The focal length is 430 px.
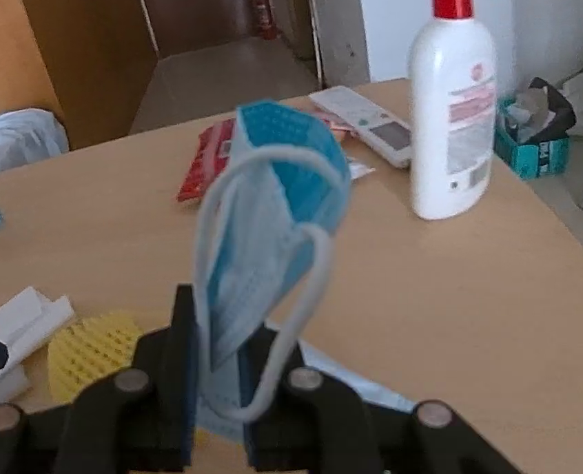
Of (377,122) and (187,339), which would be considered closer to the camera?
(187,339)

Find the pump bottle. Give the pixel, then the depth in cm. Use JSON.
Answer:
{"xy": [453, 127], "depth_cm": 25.7}

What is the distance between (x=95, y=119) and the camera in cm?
185.8

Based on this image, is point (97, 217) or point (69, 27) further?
point (69, 27)

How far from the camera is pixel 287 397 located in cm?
7.9

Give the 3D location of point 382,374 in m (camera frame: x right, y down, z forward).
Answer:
(0.052, 0.076, 0.223)

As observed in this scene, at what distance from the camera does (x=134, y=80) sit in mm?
2670

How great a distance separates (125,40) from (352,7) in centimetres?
184.2

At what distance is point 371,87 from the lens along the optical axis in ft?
1.683

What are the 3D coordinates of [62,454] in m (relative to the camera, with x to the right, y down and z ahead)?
(-0.034, 0.036, 0.054)

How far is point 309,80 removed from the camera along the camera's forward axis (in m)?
2.603

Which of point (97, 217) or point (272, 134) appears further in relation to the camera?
point (97, 217)

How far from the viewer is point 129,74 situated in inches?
101.30

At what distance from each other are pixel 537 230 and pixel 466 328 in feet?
0.364

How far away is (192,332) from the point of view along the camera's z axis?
92 mm

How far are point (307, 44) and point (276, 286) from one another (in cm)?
303.3

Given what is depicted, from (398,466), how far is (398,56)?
5.443ft

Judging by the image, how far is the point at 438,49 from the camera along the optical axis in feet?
0.753

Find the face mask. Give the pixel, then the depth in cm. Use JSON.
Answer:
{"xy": [270, 216], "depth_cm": 7.7}
